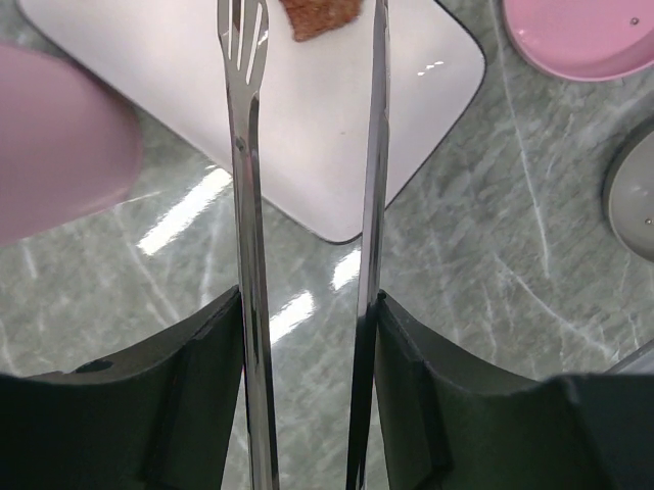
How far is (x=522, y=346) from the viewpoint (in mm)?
323

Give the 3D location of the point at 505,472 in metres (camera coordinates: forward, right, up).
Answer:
(0.045, 0.021, -0.026)

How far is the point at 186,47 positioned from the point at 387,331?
0.722 feet

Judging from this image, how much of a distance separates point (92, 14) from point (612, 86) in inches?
13.16

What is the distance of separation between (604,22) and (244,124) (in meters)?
0.254

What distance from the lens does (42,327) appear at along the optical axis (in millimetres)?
310

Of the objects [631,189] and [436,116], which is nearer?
[436,116]

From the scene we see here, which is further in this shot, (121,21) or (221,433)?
(121,21)

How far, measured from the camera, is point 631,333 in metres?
0.321

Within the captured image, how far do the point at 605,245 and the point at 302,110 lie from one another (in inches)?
9.73

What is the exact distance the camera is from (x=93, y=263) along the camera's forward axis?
0.974 feet

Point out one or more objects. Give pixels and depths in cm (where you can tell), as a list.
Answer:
- reddish-brown meat strip (319,14)
- pink cup (51,143): 18.3 cm

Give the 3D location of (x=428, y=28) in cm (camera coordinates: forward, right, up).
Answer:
(23.4, 6.1, 12.9)

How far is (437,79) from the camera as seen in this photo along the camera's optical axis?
0.242m

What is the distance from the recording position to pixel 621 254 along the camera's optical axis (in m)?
0.303

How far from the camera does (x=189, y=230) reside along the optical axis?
11.48 inches

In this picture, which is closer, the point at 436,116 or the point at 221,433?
the point at 221,433

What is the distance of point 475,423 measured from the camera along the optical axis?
48 millimetres
